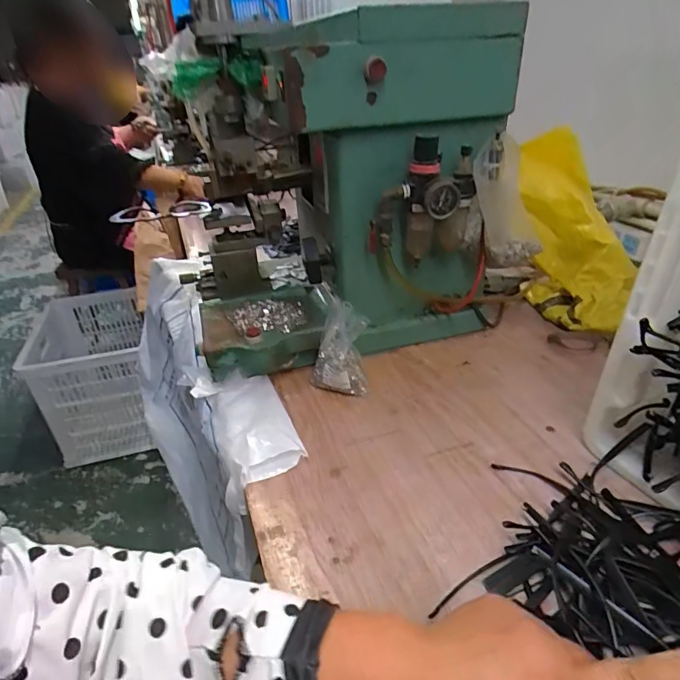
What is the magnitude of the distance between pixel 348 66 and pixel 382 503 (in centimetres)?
47.7

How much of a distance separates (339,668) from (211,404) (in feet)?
1.387

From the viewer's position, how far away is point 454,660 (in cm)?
25.9

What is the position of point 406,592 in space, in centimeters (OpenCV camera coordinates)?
(5.5, 21.0, 38.9)

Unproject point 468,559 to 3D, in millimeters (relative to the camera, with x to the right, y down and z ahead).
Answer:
(111, 190, 405)

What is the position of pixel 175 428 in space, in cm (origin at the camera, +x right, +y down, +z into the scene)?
(-36.0, 19.5, 102.8)

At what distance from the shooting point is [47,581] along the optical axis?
24.3 cm

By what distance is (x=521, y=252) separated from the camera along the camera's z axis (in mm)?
605

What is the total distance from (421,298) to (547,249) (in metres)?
0.241

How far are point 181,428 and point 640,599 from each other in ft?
2.856

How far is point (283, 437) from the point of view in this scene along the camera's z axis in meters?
0.527

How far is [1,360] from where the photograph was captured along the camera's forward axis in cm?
209.3

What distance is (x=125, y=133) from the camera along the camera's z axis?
5.298 ft

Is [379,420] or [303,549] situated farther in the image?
[379,420]

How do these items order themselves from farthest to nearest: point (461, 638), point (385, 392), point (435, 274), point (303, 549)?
point (435, 274)
point (385, 392)
point (303, 549)
point (461, 638)

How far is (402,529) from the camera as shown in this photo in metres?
0.440

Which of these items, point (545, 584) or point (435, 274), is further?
point (435, 274)

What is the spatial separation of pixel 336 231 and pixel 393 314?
152 mm

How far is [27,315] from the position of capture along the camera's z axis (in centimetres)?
245.5

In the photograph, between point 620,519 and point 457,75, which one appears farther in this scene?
point 457,75

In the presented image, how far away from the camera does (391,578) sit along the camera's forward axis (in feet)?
1.315

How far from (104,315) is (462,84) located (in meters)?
1.543

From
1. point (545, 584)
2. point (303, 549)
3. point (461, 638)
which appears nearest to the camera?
point (461, 638)
